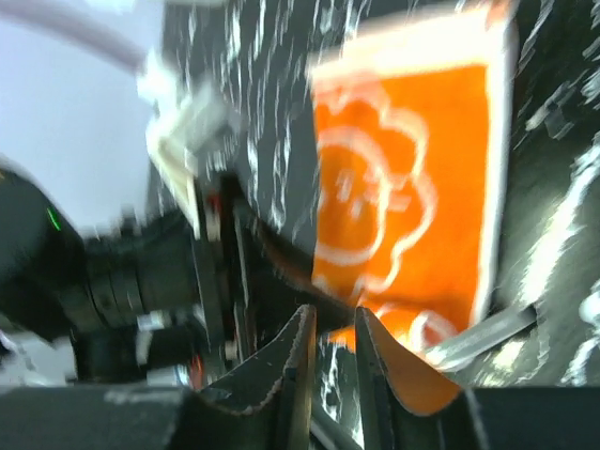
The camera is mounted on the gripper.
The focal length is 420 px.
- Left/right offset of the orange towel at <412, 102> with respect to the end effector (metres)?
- Looks like 0.046 metres right.
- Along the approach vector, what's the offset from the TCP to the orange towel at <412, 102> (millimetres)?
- 154 millimetres.
